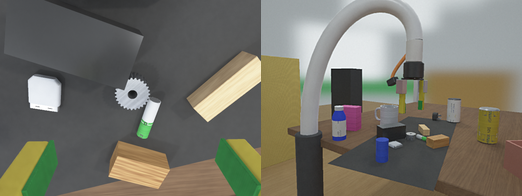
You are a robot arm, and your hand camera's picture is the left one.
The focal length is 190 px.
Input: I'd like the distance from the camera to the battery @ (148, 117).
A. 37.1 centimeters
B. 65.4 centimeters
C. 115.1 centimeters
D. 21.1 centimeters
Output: D
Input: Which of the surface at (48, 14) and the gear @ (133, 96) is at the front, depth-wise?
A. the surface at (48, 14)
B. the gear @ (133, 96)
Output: A
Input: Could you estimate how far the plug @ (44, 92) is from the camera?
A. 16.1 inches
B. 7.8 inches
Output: B
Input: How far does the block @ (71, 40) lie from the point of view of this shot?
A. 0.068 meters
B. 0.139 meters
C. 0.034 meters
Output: B
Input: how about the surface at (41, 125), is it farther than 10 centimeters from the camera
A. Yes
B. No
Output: A
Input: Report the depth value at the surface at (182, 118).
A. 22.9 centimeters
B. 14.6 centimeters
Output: A
